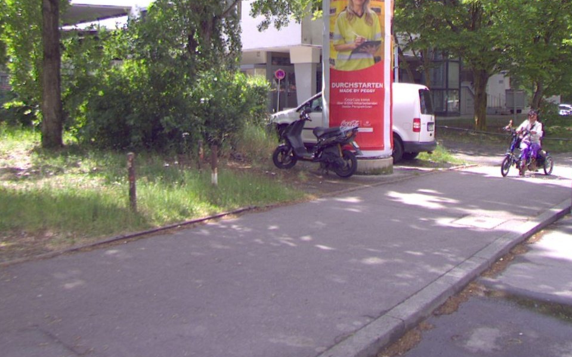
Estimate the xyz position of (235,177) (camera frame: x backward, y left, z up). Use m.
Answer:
(-8.78, 0.75, 0.02)

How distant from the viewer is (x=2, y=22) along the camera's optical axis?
12.2 metres

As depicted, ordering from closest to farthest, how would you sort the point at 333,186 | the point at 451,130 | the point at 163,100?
the point at 333,186, the point at 163,100, the point at 451,130

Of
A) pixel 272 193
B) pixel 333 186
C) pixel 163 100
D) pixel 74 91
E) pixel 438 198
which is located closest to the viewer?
pixel 272 193

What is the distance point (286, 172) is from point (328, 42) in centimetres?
269

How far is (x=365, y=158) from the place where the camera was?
11.3m

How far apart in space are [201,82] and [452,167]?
543 cm

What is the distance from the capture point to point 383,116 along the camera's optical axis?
445 inches

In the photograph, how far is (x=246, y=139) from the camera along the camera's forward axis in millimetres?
12883

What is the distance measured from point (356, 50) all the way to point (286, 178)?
2863mm

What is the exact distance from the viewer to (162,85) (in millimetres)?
12212

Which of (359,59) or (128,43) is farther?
(128,43)

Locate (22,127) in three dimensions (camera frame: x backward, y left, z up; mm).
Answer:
(-16615, 7543, 1396)

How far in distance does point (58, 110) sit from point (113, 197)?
737 cm

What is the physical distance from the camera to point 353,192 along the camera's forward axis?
8883mm

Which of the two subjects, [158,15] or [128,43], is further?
[128,43]

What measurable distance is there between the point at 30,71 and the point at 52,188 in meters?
7.73

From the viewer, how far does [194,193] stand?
285 inches

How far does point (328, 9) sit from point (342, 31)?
21.6 inches

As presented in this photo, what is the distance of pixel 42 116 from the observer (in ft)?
43.0

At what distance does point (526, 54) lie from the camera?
19.5m

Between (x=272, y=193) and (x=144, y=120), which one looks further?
(x=144, y=120)

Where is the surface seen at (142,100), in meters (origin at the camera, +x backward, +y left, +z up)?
(-12.48, 3.07, 1.60)
